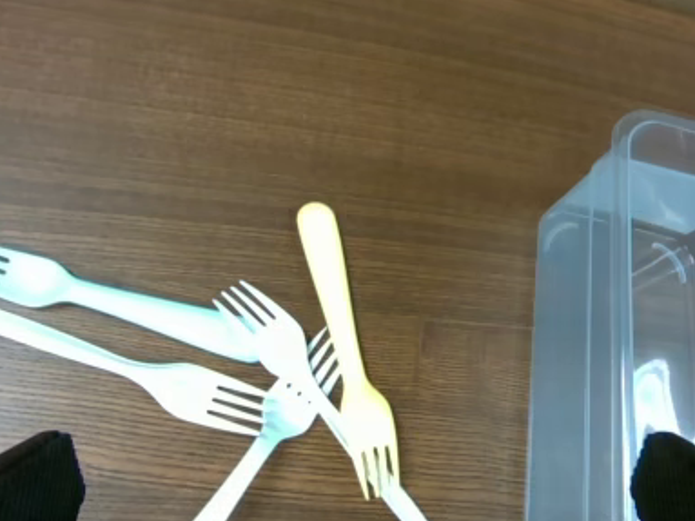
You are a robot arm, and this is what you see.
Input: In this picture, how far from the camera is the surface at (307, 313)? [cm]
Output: Its depth is about 32 centimetres.
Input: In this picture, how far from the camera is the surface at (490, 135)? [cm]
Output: Its depth is about 38 centimetres.
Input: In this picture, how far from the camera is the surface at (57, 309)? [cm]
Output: Its depth is about 30 centimetres.
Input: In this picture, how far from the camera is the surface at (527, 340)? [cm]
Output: Its depth is about 34 centimetres.
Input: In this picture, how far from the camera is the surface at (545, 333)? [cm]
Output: Its depth is about 33 centimetres.
